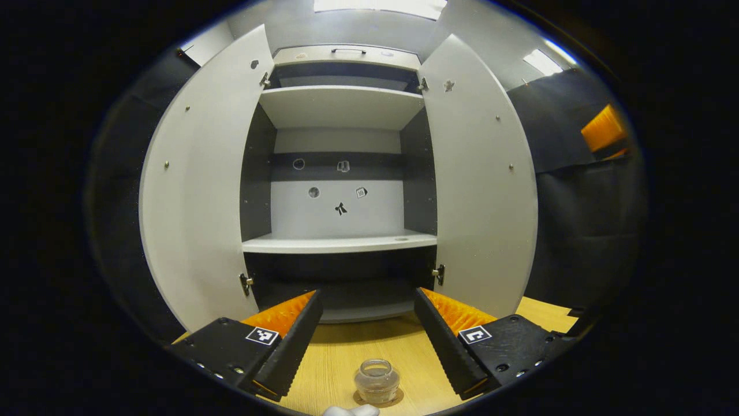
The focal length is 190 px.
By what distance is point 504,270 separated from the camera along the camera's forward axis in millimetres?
228

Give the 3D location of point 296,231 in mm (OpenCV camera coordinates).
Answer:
(-267, 78, 609)

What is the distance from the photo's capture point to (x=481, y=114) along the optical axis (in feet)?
0.81

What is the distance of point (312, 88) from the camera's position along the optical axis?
0.36 metres

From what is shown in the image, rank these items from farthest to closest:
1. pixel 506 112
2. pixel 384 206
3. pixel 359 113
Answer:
pixel 384 206 > pixel 359 113 > pixel 506 112

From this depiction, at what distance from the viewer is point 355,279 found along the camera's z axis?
24.86 inches

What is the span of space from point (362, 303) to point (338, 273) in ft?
0.64

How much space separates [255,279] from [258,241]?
0.366 feet

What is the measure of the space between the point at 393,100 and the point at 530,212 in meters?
0.47

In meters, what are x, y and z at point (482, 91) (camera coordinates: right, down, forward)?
(0.198, -0.249, 0.224)

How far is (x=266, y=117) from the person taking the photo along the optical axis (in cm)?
44.0

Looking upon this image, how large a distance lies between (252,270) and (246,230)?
112 millimetres

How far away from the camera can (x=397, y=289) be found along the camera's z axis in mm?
542

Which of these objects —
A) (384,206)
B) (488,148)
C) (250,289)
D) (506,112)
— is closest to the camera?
(506,112)

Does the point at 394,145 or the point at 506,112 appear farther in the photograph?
the point at 394,145

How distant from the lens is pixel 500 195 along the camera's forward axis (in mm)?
242

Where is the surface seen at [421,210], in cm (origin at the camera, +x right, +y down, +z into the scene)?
(14.2, -0.5, 54.4)

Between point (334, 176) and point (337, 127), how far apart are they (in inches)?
8.47

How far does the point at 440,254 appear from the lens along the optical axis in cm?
41.3

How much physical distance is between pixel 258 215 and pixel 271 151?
25.6 centimetres

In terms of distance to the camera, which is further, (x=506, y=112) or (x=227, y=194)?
(x=227, y=194)

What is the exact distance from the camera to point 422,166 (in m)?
0.52

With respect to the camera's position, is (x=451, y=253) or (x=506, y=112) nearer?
(x=506, y=112)
